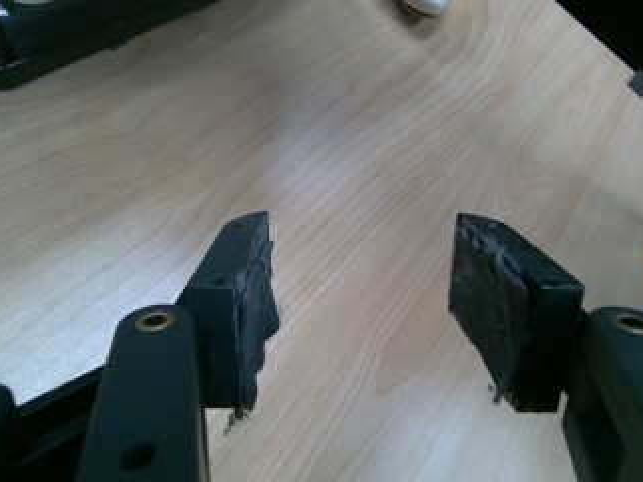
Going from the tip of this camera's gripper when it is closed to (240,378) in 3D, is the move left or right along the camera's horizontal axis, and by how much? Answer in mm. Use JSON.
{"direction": "left", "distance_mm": 24}

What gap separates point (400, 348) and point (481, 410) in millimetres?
53

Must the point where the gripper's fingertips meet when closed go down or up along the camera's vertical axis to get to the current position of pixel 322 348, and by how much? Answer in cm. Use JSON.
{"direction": "down", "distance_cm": 4.3}

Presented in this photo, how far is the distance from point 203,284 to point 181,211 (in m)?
0.146

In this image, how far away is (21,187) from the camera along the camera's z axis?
18.8cm

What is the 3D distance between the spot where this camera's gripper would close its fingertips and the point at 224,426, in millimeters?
105

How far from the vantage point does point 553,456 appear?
22.7 centimetres

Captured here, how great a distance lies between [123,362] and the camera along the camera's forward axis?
62 millimetres

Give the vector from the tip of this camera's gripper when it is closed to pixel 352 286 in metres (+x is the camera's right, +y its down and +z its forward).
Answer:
(0.007, 0.016, 0.114)

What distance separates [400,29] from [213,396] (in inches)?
13.45

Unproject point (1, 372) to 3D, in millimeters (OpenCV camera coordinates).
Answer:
(-117, 48, 157)

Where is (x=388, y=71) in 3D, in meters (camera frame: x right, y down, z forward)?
(0.049, -0.123, 0.316)

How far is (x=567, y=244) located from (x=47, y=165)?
0.319 metres

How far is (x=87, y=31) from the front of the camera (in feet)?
0.727

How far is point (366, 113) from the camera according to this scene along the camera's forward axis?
0.944ft

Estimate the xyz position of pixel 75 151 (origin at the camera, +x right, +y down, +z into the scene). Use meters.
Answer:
(-0.116, -0.042, 0.204)

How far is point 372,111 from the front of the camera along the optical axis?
291 millimetres

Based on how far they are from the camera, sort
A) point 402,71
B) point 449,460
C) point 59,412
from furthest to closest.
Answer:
point 402,71
point 449,460
point 59,412

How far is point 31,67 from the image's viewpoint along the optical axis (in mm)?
206

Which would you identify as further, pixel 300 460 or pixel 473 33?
pixel 473 33

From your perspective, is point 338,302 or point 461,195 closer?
point 338,302

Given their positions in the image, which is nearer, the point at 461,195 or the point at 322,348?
the point at 322,348

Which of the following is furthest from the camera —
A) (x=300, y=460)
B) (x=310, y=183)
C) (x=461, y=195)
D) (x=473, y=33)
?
(x=473, y=33)

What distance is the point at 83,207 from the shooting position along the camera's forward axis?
194 millimetres

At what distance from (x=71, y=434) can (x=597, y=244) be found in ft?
1.150

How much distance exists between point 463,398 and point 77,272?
0.192 metres

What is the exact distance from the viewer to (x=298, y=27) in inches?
11.84
